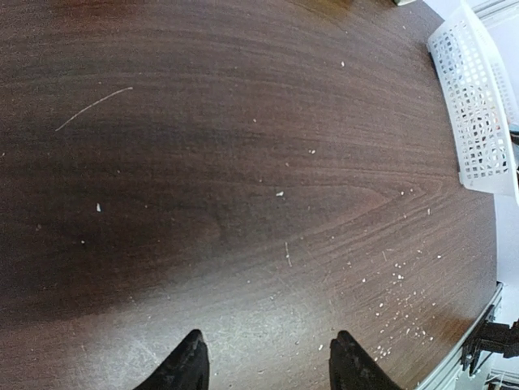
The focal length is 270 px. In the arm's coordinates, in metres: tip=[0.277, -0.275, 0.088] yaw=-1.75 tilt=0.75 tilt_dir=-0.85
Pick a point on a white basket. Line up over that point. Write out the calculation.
White basket: at (478, 93)
Spot straight below the gripper: (205, 302)
Gap right in the image ≈ 0.368 m
Gap up in the image ≈ 0.247 m
Image right, in the arm's axes = (cos(yaw), sin(yaw)) = (cos(-1.75), sin(-1.75)) = (-0.178, -0.984)
Image up, in the arm's axes = (-sin(yaw), cos(yaw)) = (0.984, -0.178)
Move = gap right × image right + gap up × image up = 0.368 × (-0.178, -0.984) + 0.247 × (0.984, -0.178) = (0.178, -0.406) m
Target = tip + move = (0.277, -0.275) + (0.178, -0.406) = (0.455, -0.681) m
Length of the move = √(0.178² + (-0.406)²) = 0.443 m
Lined up before the move (within 0.02 m)? 0.443 ≥ 0.02, so no
